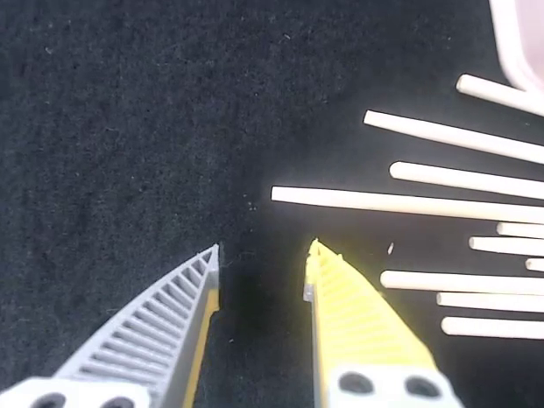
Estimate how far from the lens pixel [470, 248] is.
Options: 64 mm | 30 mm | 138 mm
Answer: 138 mm
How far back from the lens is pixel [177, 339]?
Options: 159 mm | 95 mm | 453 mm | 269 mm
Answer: 95 mm
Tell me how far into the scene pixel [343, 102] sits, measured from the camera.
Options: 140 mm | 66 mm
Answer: 140 mm
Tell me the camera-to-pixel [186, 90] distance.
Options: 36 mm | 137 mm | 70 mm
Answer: 137 mm
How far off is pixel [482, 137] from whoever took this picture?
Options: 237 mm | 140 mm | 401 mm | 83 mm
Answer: 140 mm
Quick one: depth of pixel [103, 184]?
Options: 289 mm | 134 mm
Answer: 134 mm
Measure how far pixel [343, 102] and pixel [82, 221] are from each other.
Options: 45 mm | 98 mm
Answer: 98 mm
